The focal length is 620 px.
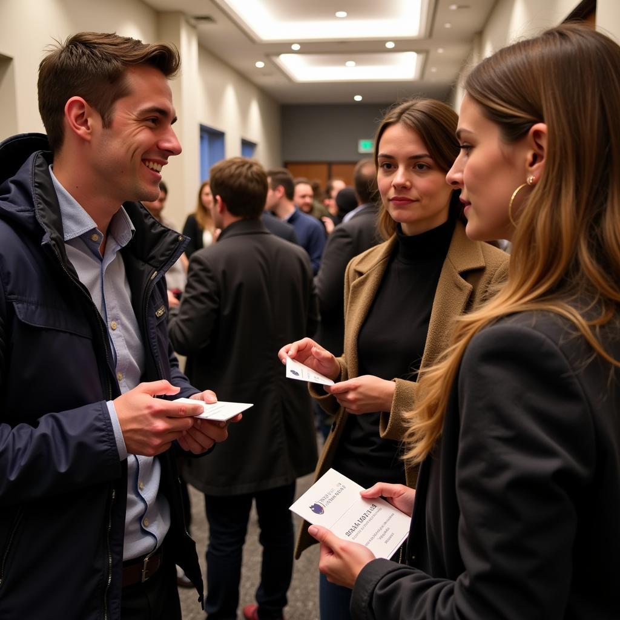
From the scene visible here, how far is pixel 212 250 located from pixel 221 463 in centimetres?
88

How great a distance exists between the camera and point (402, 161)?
181 centimetres

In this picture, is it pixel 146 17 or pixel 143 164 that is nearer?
pixel 143 164

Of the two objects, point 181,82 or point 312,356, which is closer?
point 312,356

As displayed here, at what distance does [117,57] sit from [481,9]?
8.11 m

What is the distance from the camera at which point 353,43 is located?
9.66 meters

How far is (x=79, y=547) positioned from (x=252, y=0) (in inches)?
335

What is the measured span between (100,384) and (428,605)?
811 millimetres

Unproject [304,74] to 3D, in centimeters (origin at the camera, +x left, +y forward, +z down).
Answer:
(10, 1233, -467)

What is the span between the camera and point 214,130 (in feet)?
33.1

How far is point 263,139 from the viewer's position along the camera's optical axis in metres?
13.5

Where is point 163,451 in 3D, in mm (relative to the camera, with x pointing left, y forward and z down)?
(323, 1372, 313)

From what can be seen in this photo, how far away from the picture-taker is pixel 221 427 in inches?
60.9

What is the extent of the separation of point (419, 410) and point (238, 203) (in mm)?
1895

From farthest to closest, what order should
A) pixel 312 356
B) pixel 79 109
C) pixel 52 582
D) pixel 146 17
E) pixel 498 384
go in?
pixel 146 17, pixel 312 356, pixel 79 109, pixel 52 582, pixel 498 384

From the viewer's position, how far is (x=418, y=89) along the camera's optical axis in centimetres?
1339

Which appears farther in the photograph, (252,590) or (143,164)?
(252,590)

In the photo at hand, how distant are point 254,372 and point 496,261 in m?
1.25

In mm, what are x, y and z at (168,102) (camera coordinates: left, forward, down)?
(361, 1579, -528)

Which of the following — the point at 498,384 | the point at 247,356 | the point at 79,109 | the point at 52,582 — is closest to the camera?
the point at 498,384

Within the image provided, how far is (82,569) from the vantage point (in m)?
1.24

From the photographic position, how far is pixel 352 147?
15406 mm

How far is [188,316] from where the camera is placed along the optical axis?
251 centimetres
